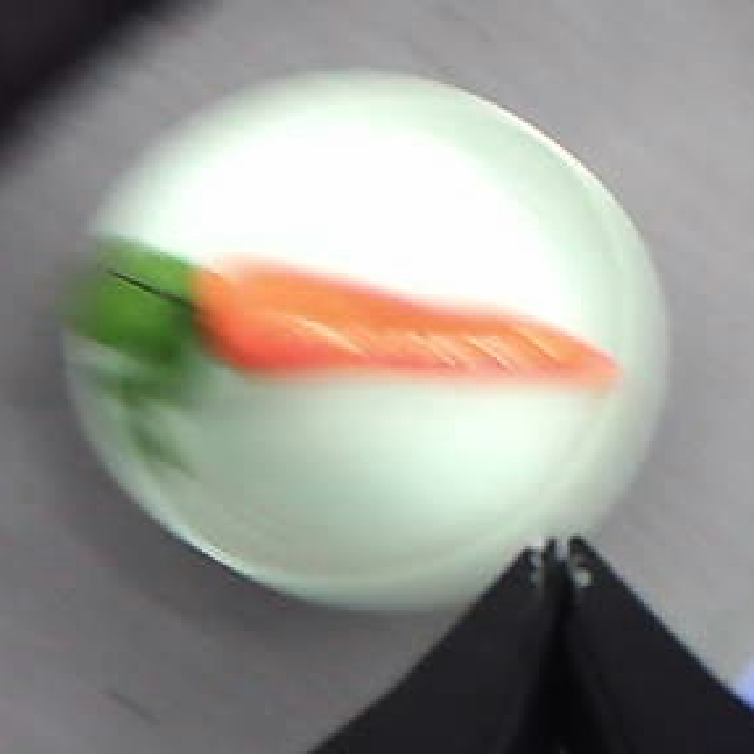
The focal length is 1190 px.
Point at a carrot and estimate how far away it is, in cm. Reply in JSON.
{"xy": [279, 321], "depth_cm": 41.7}
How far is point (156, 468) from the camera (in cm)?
42.6
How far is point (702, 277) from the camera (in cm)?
46.3
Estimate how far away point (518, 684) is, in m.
0.098
